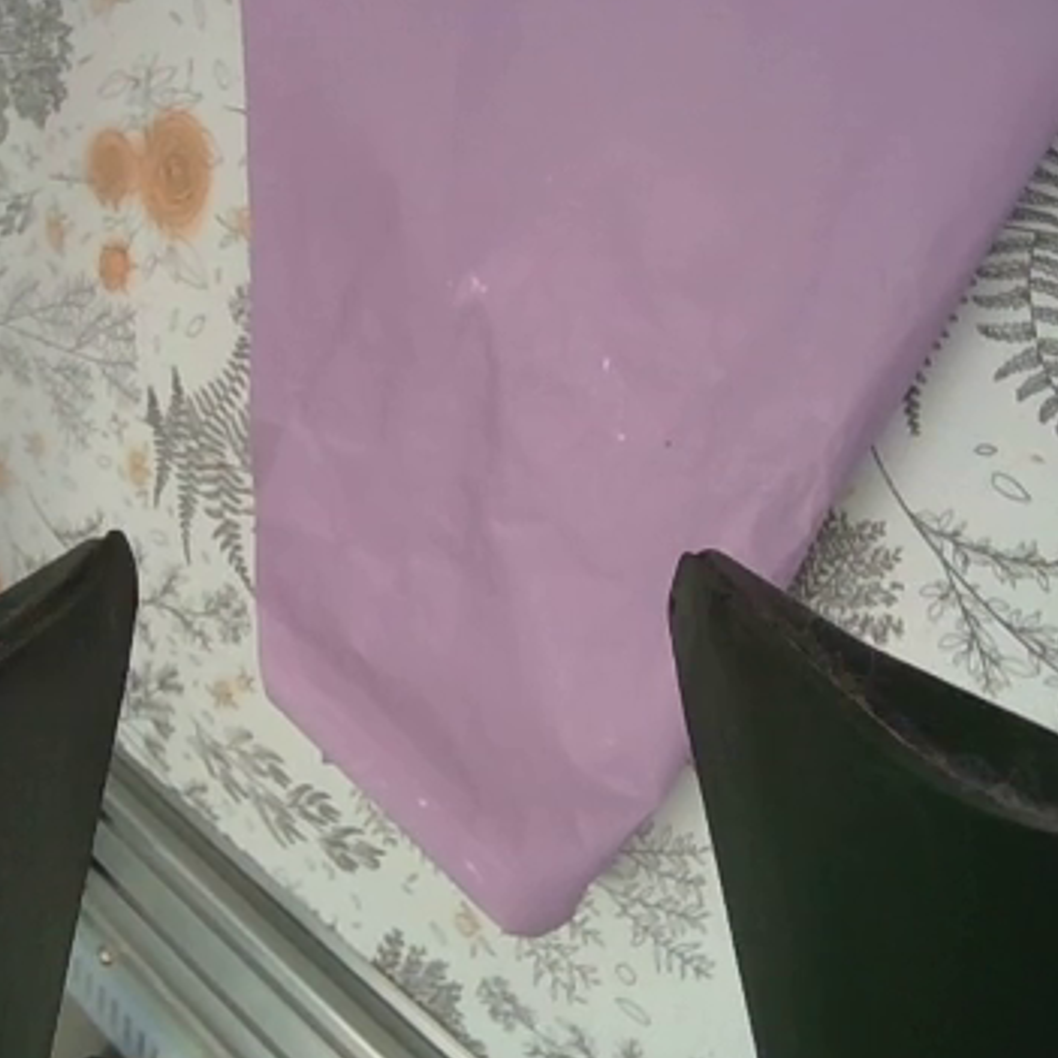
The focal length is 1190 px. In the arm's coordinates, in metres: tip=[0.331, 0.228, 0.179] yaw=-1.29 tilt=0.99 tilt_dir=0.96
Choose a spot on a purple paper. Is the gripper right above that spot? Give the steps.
Purple paper: pixel (679, 22)
Spot straight below the gripper: (889, 429)
Offset right in the image ≈ -0.050 m
Offset up in the image ≈ 0.089 m
Image right, in the arm's axes = (cos(yaw), sin(yaw)) = (cos(-1.29), sin(-1.29)) = (0.277, -0.961)
Image up, in the arm's axes = (-sin(yaw), cos(yaw)) = (0.961, 0.277)
Move = offset right × image right + offset up × image up = -0.050 × (0.277, -0.961) + 0.089 × (0.961, 0.277) = (0.072, 0.073) m
Goal = tip + move = (0.331, 0.228) + (0.072, 0.073) = (0.403, 0.301) m
Length of the move = √(0.072² + 0.073²) = 0.103 m
Lined up (within 0.02 m)? 0.103 ≥ 0.02, so no
